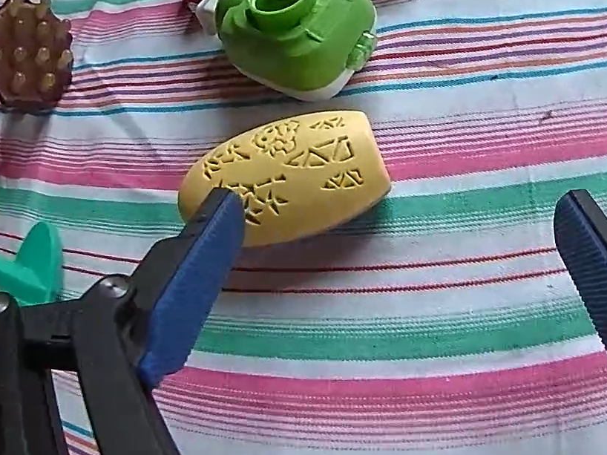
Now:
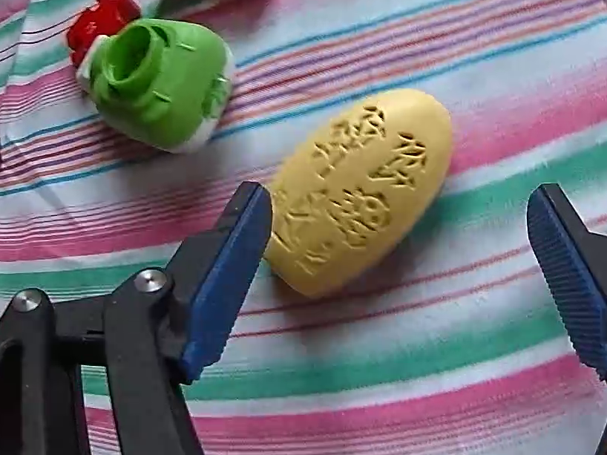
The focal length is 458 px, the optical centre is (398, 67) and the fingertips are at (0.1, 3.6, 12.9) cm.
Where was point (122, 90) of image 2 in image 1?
[265, 23]
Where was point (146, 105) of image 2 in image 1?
[294, 40]
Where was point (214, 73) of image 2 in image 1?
[364, 28]
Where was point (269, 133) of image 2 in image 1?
[403, 97]
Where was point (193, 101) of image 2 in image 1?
[343, 48]
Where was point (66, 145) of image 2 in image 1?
[157, 77]
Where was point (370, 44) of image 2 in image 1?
[507, 35]
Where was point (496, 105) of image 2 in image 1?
out of view
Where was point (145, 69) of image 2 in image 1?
[300, 6]
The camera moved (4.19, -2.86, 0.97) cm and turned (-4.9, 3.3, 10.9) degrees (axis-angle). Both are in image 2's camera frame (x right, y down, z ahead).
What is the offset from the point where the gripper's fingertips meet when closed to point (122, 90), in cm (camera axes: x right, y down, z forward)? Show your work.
Match in image 1: (265, 23)
Lens distortion: too large to triangulate
Depth by eye: about 14.8 cm
Right of the camera: about -10.3 cm
Down from the camera: about 0.8 cm
Offset = (right, down, depth) - fingertips = (-10.3, 0.8, 14.8) - (0.1, 3.6, 12.9) = (-10.4, -2.8, 1.9) cm
Between the fingers? no
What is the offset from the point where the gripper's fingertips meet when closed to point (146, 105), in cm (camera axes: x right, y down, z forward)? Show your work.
Match in image 1: (294, 40)
Lens distortion: too large to triangulate
Depth by eye: about 14.8 cm
Right of the camera: about -9.2 cm
Down from the camera: about 1.4 cm
Offset = (right, down, depth) - fingertips = (-9.2, 1.4, 14.8) - (0.1, 3.6, 12.9) = (-9.3, -2.2, 1.9) cm
Between the fingers? no
